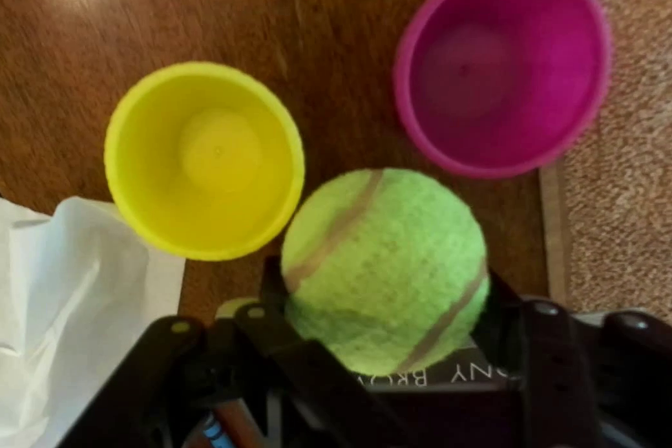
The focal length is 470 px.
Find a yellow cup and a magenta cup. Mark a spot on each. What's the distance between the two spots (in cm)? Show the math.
Yellow cup: at (206, 160), depth ≈ 17.1 cm
Magenta cup: at (503, 79), depth ≈ 16.2 cm
Gap in the image plane ≈ 10.6 cm
Depth gap = 17.1 − 16.2 = 0.9 cm
Straight-line distance = √(gap in the image plane² + depth gap²) = √(10.6² + 0.9²) = 10.6 cm
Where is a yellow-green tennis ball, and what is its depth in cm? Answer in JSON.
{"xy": [387, 267], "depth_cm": 12.2}
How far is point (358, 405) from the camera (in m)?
0.082
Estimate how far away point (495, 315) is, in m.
0.135
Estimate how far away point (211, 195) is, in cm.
17.4
